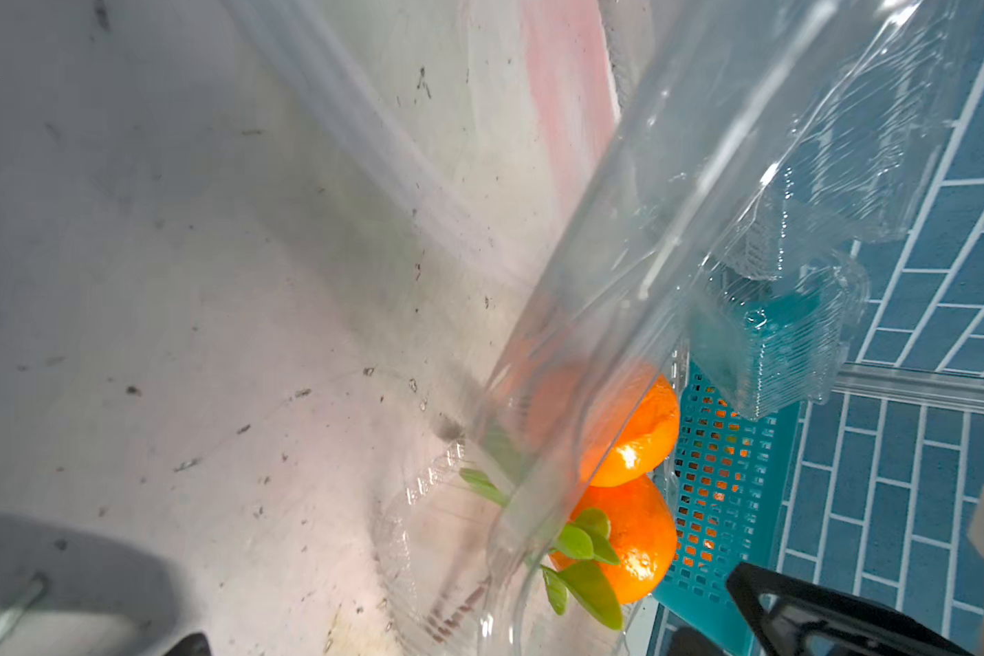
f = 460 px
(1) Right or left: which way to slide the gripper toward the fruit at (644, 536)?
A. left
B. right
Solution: B
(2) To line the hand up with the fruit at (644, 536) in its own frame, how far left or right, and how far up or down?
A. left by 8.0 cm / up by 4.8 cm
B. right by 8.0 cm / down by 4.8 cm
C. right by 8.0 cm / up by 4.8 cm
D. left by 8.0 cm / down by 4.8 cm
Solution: B
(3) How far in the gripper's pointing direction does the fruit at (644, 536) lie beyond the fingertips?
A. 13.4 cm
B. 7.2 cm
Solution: B
